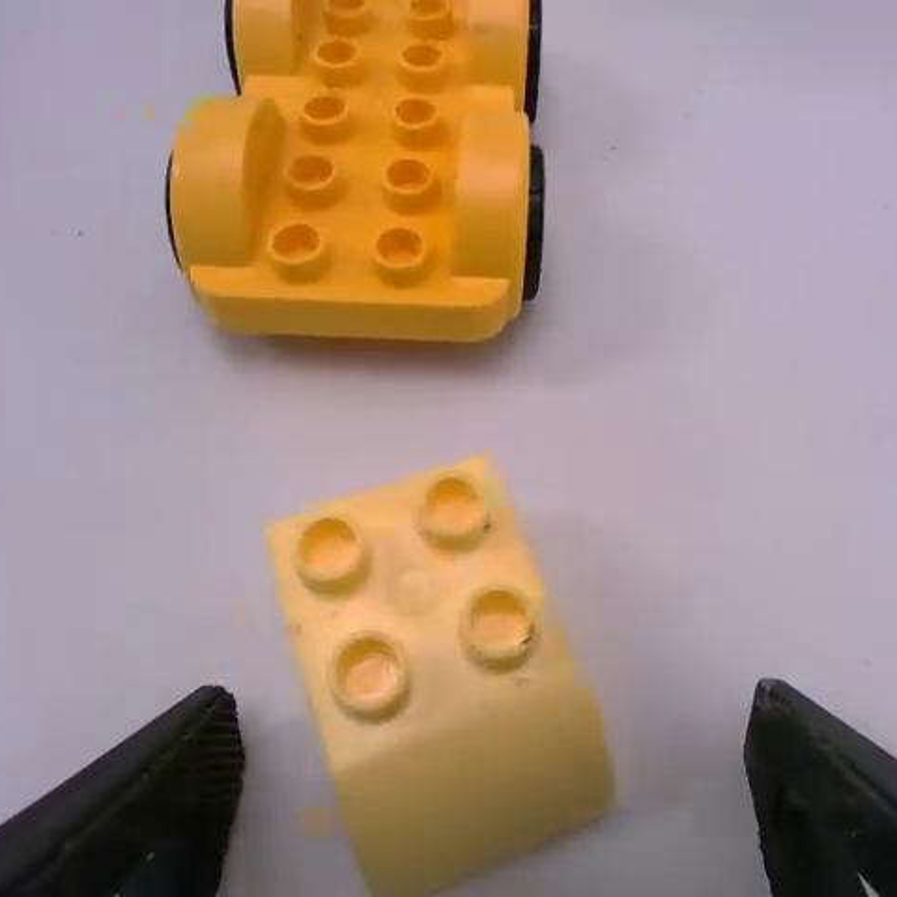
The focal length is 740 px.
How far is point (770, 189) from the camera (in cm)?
15.8
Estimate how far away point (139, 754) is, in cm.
7.3
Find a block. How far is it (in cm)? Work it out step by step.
Pixel: (413, 595)
Opposite edges: (379, 489), (503, 861)
Size in the image = √((503 - 379)² + (861 - 489)²) = 392 px
True size ≈ 4.9 cm
Distance = focal length · true size / size in the image = 740 · 4.9 / 392 = 9.3 cm
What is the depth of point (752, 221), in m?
0.15
